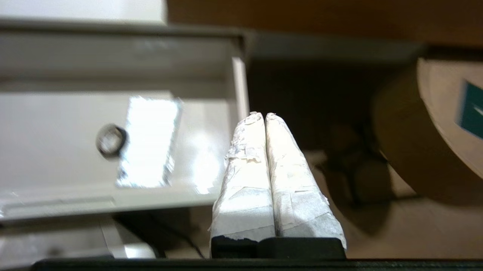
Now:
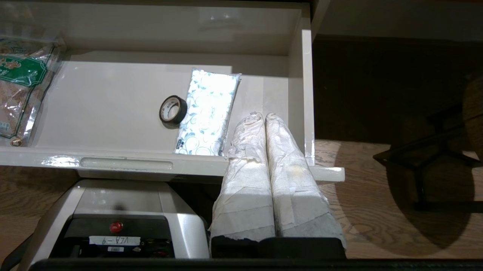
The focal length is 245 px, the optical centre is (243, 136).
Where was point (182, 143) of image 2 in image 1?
[125, 176]
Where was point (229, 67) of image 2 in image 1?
[168, 92]
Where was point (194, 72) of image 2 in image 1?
[131, 99]
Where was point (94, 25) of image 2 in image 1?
[12, 55]
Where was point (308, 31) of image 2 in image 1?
[238, 58]
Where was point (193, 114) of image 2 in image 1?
[135, 144]
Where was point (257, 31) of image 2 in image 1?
[193, 60]
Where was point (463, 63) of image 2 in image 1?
[373, 79]
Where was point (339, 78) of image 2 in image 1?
[276, 95]
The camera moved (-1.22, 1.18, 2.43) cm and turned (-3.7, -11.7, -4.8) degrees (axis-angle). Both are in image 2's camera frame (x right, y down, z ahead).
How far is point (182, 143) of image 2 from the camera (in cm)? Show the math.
Same point in image 1: (125, 176)
Lens distortion: small
With the camera's turn undone = (125, 176) rotated by (3.7, 11.7, 4.8) degrees = (180, 150)
Parallax in y = 150 - 143 = 7 px, too small to triangulate
Estimated depth: about 48.9 cm
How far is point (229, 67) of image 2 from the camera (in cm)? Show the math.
Same point in image 1: (168, 92)
Lens distortion: small
With the camera's turn undone = (168, 92) rotated by (3.7, 11.7, 4.8) degrees = (224, 74)
Parallax in y = 74 - 67 = 7 px, too small to triangulate
Estimated depth: about 56.7 cm
